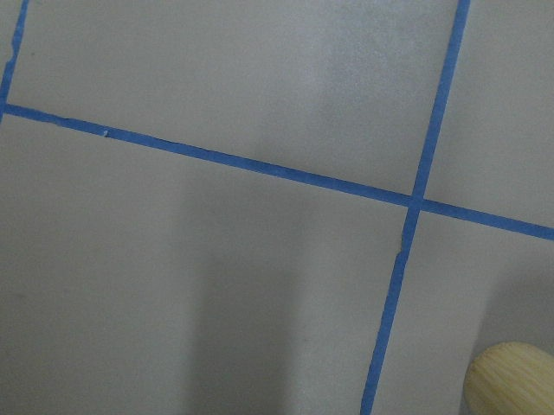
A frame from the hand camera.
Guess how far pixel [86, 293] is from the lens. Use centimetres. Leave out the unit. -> 37.0
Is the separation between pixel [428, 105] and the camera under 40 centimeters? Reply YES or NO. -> YES
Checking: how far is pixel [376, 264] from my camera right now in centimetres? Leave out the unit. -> 34.5
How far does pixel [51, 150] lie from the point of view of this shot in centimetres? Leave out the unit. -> 37.8
